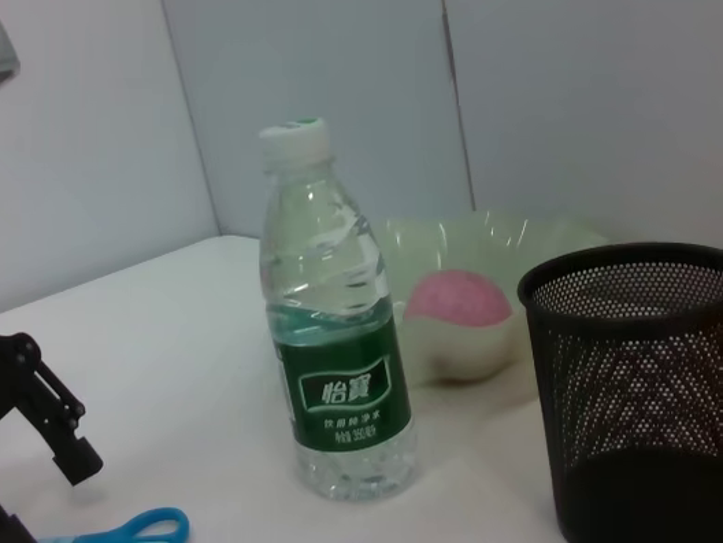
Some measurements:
closest between the pen holder seen at <651, 357> and the scissors = the pen holder
the bottle len = 18 cm
estimated width of the bottle = 6 cm
